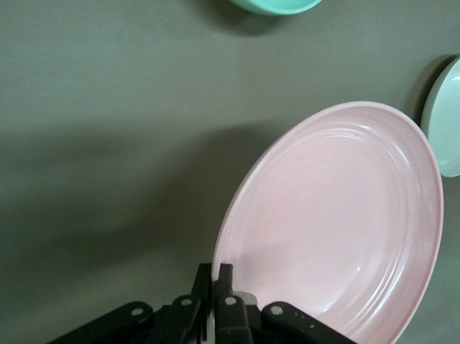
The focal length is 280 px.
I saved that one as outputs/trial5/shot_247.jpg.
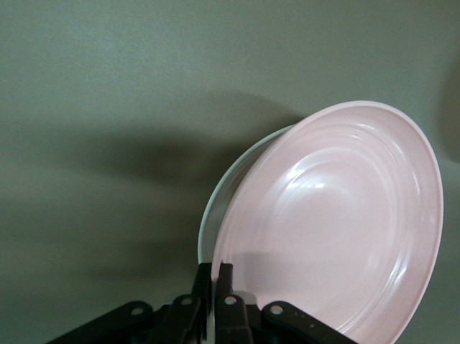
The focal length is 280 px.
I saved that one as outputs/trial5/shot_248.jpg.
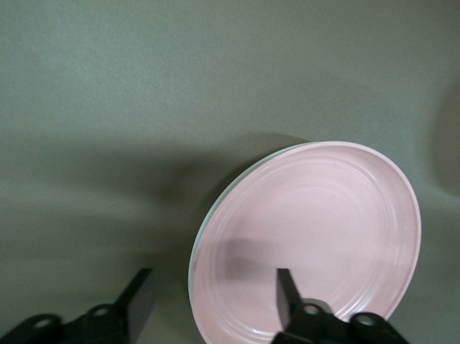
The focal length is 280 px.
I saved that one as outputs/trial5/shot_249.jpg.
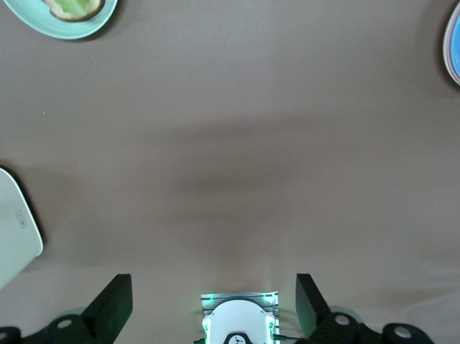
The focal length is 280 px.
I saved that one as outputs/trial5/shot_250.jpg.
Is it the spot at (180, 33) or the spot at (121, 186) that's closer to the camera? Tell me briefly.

The spot at (180, 33).

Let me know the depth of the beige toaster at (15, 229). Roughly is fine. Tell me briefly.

That's 0.56 metres.

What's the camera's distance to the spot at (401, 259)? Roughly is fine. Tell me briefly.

About 0.65 metres from the camera.

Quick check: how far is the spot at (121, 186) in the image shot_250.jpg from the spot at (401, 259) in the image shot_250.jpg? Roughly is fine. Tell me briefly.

About 0.66 metres apart.

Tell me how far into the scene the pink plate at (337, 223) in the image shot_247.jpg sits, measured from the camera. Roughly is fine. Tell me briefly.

Roughly 0.19 metres from the viewpoint.

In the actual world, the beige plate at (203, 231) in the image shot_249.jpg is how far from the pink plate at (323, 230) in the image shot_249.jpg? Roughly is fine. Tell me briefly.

Around 0.11 metres.

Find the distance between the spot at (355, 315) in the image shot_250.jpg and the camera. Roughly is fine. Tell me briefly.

It's roughly 0.72 metres from the lens.

